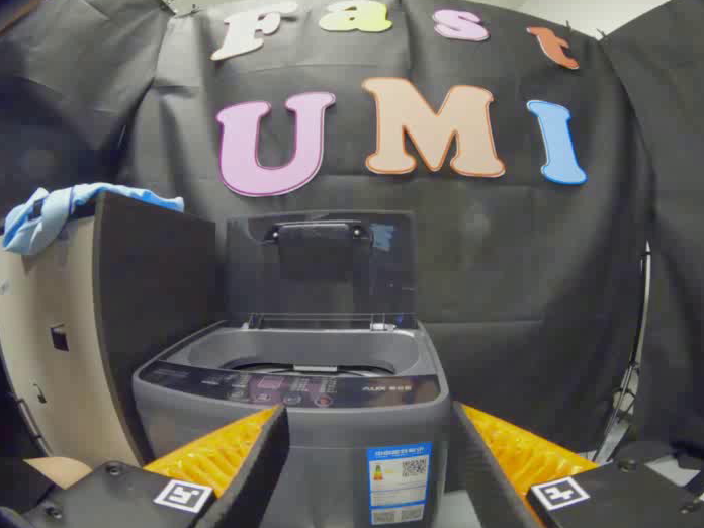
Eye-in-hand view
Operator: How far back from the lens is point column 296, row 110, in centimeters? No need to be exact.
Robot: about 72 cm
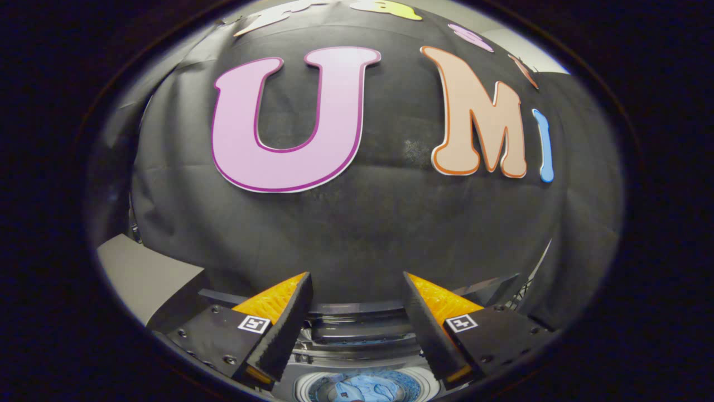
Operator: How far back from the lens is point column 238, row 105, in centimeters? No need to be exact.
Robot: about 18 cm
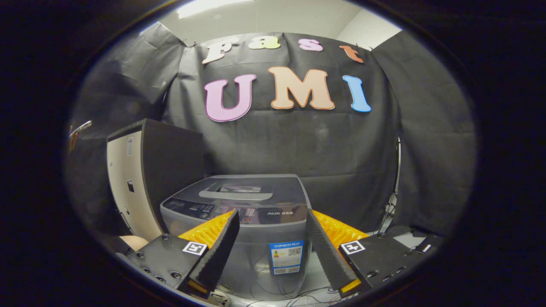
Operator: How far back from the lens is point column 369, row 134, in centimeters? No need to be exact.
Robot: about 46 cm
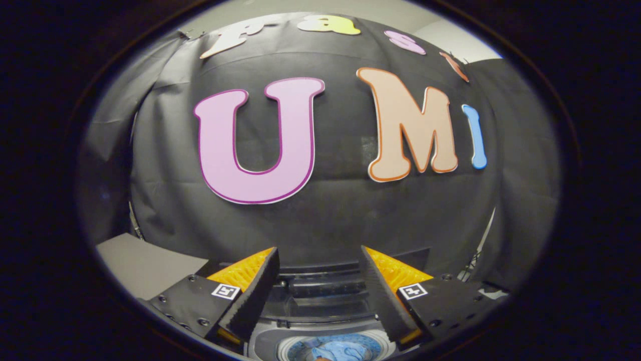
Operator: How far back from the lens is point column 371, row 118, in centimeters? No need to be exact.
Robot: about 31 cm
